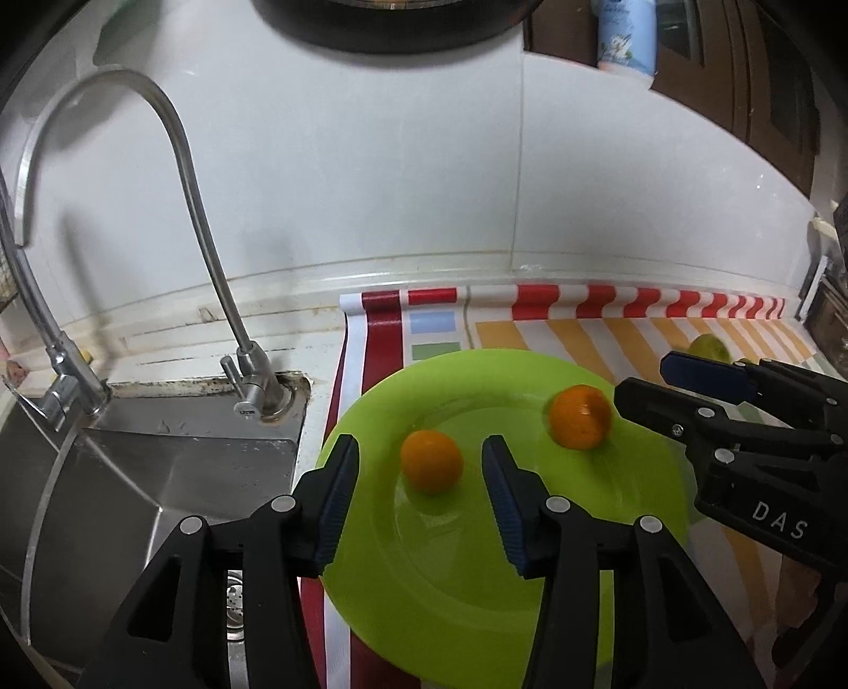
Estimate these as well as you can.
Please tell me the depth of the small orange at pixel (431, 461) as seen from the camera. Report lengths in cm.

15.9 cm

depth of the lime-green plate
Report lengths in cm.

13.2 cm

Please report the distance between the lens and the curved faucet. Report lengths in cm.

14.3 cm

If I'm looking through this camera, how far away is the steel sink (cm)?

19.8 cm

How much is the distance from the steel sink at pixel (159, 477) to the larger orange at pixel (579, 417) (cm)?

32.3 cm

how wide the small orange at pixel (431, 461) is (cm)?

3.3 cm

